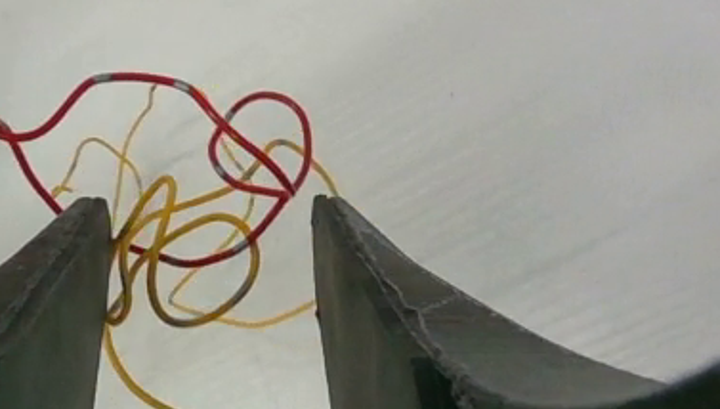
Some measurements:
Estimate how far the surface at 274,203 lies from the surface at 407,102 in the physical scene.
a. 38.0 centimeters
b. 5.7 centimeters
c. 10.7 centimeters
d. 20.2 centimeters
b.
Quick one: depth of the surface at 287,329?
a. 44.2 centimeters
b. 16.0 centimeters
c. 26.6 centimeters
c.
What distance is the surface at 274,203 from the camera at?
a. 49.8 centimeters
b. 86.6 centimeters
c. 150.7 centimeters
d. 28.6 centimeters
d.
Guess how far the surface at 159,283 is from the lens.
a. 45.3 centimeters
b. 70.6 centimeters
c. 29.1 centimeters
c.
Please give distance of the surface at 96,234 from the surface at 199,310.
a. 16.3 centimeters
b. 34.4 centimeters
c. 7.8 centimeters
a.
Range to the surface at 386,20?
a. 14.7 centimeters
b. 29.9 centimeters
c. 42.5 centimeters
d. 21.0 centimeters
b.
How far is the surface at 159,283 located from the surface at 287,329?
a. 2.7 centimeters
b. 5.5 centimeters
b.
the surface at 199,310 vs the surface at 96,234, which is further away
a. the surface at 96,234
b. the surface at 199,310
b.
